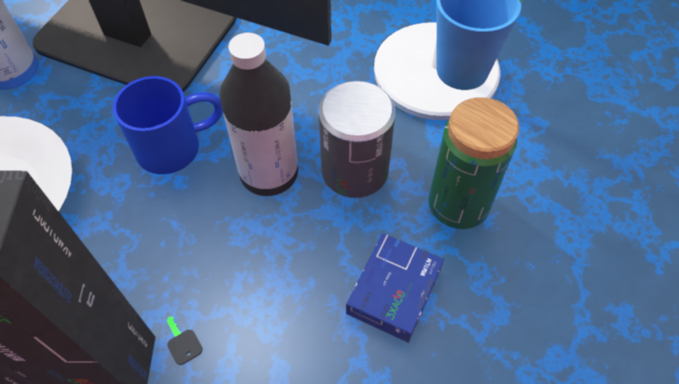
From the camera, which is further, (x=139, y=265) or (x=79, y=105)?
(x=79, y=105)

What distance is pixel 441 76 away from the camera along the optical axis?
58.9cm

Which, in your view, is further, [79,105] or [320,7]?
[79,105]

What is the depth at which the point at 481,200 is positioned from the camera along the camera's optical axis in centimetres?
59.3

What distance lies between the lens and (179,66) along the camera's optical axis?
753mm

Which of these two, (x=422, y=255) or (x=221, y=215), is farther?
(x=221, y=215)

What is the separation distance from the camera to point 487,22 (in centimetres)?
57.6

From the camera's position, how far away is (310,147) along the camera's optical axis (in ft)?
2.301

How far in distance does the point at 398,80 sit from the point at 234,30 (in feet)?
0.753

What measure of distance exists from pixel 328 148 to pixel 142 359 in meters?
0.258

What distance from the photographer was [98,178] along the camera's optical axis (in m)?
0.680

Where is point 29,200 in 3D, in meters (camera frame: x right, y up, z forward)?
(-0.174, -0.005, 0.347)

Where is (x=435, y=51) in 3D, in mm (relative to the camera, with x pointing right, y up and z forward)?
(112, 165, 724)

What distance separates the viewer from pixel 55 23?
0.793m

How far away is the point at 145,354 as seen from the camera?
0.554m

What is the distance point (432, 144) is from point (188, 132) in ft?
0.889

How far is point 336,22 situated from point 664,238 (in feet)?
1.525
